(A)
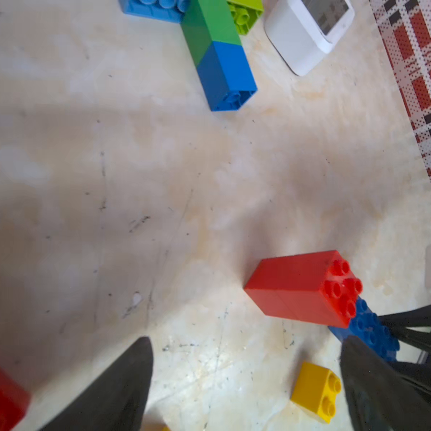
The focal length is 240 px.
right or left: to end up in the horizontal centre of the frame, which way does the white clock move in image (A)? left
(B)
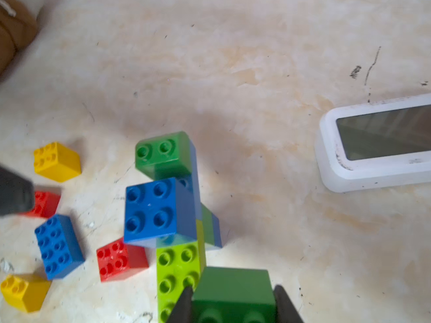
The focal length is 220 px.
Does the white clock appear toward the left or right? right
